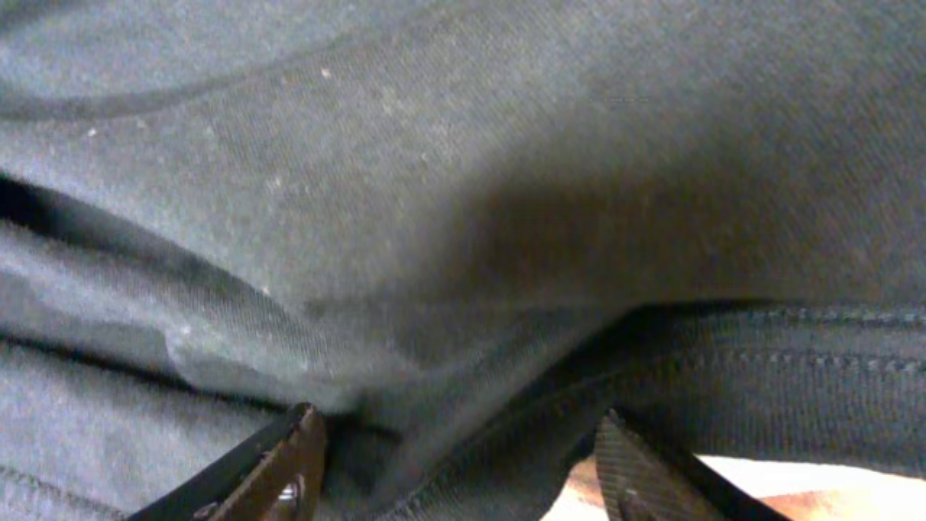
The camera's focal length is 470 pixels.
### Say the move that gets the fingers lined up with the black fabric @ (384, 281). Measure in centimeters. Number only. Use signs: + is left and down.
[1.3, -3.2]

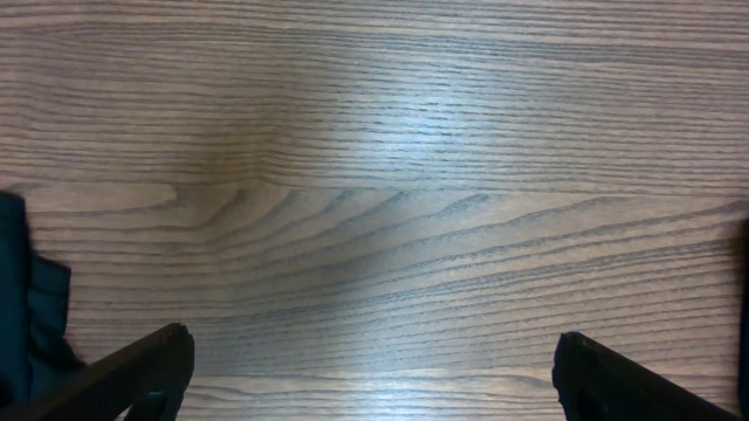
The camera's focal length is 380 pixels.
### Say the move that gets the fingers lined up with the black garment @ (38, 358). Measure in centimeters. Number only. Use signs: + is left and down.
[19.4, 9.9]

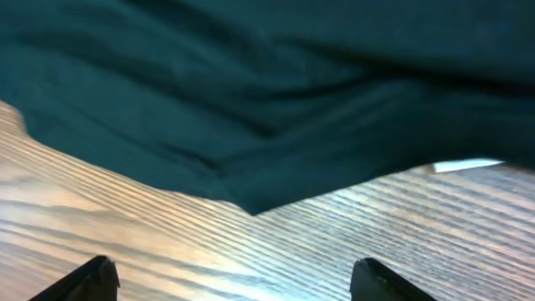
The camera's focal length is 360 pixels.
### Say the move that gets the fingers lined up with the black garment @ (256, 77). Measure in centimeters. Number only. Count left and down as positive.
[-1.0, -3.2]

